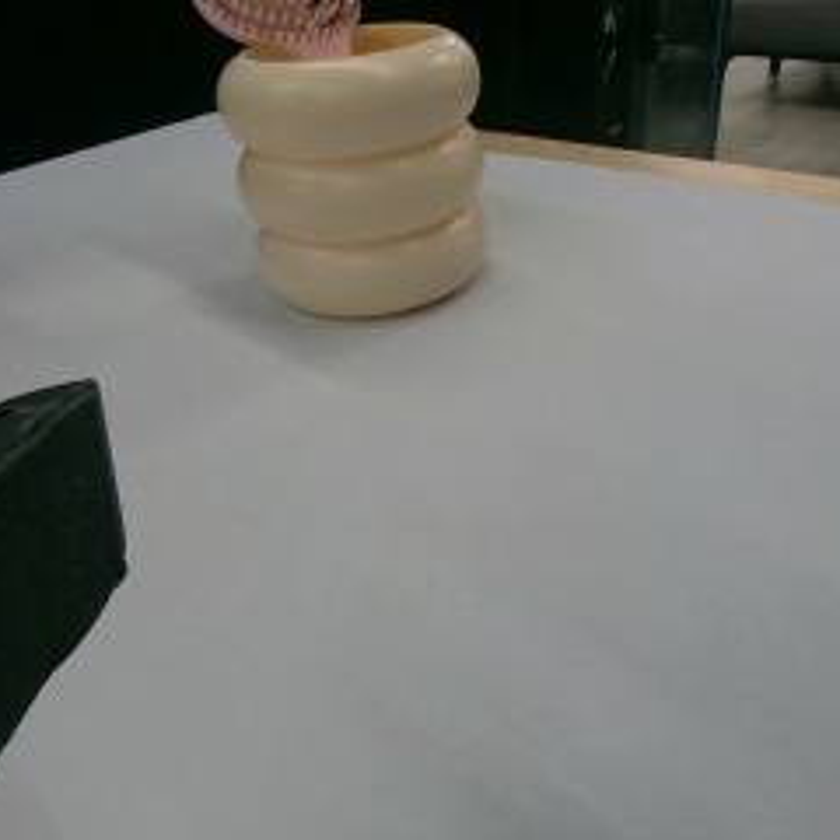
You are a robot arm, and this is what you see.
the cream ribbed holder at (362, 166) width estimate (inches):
3.7
